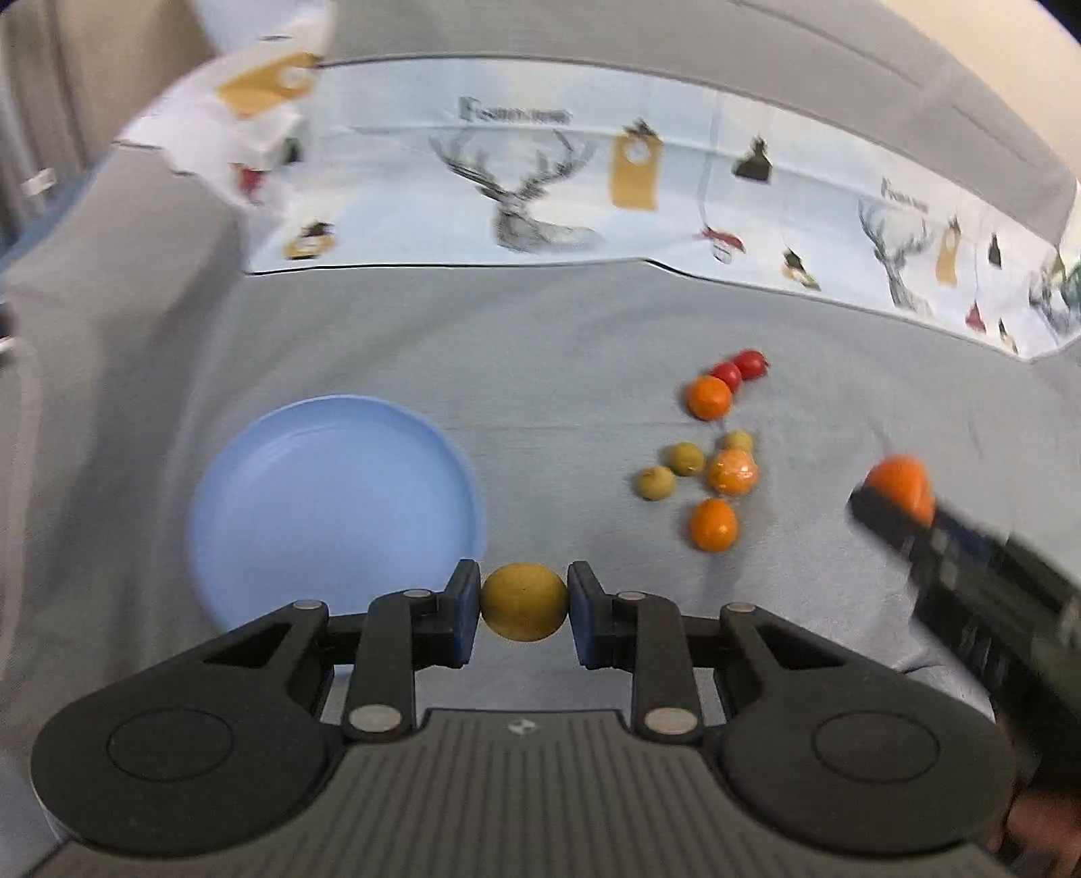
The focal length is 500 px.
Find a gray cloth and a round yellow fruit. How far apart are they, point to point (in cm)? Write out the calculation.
Gray cloth: at (541, 352), depth ≈ 42.8 cm
Round yellow fruit: at (524, 603), depth ≈ 13.1 cm
Gap across the image ≈ 12.6 cm
Depth gap = 42.8 − 13.1 = 29.7 cm
Distance = √(gap across the image² + depth gap²) = √(12.6² + 29.7²) = 32.3 cm
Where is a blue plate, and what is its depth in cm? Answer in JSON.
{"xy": [284, 534], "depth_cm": 30.2}
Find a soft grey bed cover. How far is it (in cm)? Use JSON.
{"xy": [575, 338], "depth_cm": 44.2}
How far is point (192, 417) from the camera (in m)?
0.341
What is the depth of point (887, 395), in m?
0.475
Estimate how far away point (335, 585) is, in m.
0.293
